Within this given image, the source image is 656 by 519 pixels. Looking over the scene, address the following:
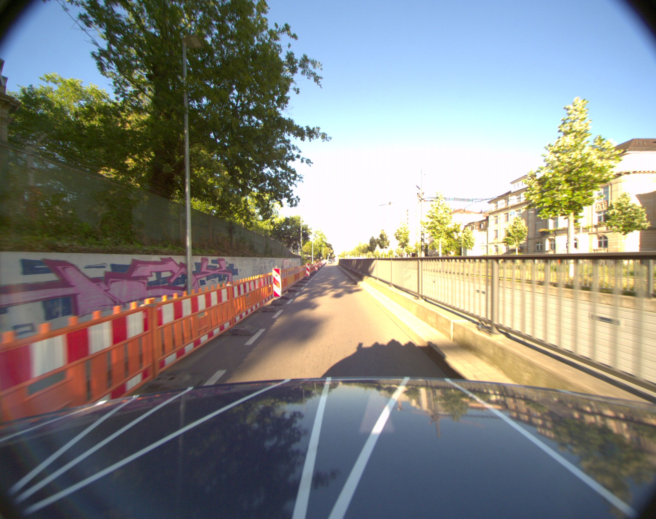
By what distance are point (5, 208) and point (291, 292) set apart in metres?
8.56

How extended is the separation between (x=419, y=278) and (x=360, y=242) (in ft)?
209

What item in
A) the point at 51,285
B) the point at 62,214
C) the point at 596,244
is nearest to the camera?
the point at 51,285

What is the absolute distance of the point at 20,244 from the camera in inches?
184

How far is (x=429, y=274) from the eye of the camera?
4756 millimetres

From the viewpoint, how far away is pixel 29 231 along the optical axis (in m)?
4.97

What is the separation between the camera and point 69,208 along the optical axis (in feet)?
19.2

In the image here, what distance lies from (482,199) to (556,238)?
103 ft

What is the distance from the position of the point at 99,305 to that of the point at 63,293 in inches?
28.8

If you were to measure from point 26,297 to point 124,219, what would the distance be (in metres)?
4.48

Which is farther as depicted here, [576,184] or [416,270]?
[576,184]

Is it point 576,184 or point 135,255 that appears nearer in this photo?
point 135,255

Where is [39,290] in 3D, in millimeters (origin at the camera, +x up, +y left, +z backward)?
(-466, 4870, -3868)

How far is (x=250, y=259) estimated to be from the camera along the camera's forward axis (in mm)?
14091

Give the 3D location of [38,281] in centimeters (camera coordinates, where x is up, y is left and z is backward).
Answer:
(-33, 486, -385)

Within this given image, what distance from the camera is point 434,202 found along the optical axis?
18.6 meters

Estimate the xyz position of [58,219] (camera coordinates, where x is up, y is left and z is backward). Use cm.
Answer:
(103, 660, -562)

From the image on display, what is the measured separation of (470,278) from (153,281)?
753 cm

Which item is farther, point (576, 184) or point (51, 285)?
point (576, 184)

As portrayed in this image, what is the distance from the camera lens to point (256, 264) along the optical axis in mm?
15011

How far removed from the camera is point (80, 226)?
612cm

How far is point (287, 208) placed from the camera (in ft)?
37.3

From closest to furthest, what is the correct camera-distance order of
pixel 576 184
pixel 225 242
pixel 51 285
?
pixel 51 285 < pixel 576 184 < pixel 225 242
